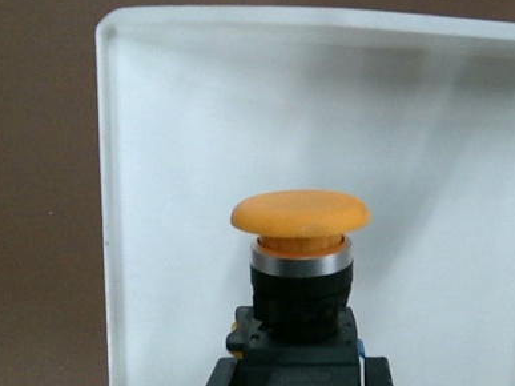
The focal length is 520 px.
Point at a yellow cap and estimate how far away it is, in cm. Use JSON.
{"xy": [296, 221], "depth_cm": 14.2}
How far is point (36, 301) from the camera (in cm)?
41.3
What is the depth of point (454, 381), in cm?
23.8
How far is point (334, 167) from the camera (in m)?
0.21
